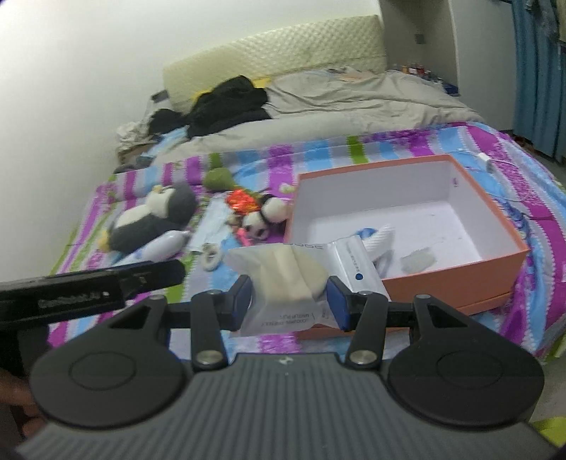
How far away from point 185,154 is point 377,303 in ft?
3.257

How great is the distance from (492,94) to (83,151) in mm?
3118

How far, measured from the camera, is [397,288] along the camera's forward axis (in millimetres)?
280

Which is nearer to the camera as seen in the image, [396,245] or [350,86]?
[396,245]

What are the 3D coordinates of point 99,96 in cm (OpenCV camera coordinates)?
(-147.0, -95.2, 148.8)

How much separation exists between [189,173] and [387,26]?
1944mm

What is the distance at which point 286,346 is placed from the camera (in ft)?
1.193

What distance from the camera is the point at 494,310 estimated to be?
295mm

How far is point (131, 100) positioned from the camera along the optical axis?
1.934 m

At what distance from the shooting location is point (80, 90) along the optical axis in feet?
4.153

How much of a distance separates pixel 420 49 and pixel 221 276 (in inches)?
91.55

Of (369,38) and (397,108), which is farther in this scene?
(369,38)

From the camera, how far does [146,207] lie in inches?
26.40

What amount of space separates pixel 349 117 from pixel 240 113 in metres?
0.553

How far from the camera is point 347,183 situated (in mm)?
543

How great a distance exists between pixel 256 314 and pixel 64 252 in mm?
1134

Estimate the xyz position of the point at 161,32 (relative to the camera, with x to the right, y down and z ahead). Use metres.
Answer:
(-1.073, -1.575, 1.613)

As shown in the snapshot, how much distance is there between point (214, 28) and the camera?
1656 millimetres

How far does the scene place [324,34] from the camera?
165.0 cm

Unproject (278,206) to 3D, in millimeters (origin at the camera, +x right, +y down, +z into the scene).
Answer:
(-20, -29, 579)

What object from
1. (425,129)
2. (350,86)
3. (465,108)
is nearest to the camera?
(425,129)

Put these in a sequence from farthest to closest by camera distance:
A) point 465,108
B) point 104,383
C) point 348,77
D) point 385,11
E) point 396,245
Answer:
1. point 385,11
2. point 348,77
3. point 465,108
4. point 396,245
5. point 104,383

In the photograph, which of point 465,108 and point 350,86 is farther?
point 350,86
